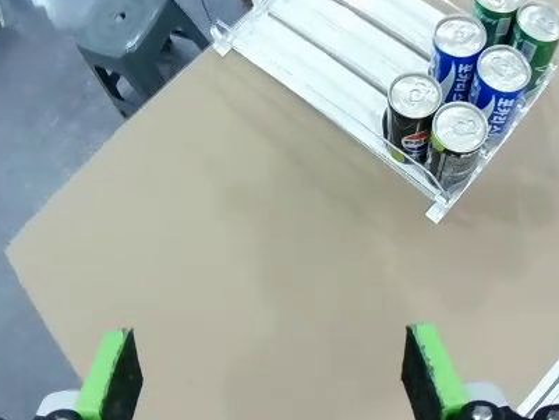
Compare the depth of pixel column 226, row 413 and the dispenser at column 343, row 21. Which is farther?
The dispenser at column 343, row 21.
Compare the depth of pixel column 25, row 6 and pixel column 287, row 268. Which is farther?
Pixel column 25, row 6.
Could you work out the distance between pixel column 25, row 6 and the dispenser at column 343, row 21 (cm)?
About 207.4 centimeters.
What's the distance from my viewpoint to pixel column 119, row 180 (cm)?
About 63.9 centimeters.
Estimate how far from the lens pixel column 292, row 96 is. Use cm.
About 62.3 centimeters.
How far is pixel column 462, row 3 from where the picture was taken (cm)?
About 61.3 centimeters.
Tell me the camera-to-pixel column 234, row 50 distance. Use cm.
About 65.9 centimeters.
